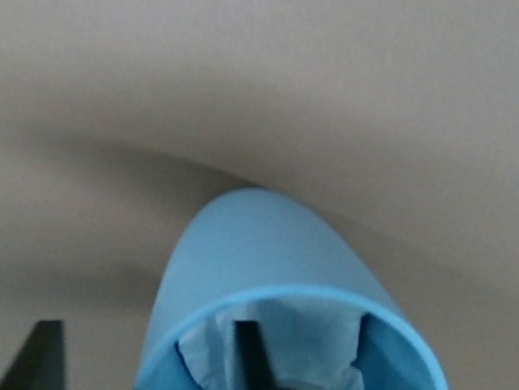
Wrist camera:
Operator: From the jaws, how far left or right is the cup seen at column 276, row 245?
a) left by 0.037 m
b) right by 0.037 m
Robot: b) right by 0.037 m
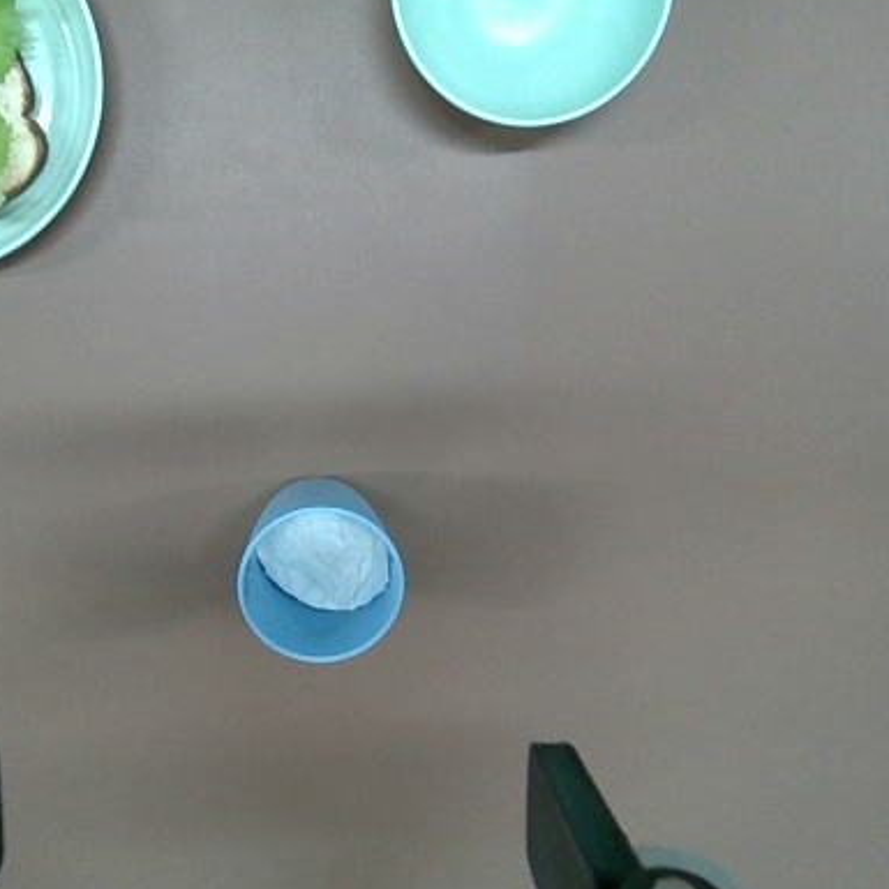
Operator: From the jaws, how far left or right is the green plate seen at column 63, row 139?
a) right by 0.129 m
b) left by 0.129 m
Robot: b) left by 0.129 m
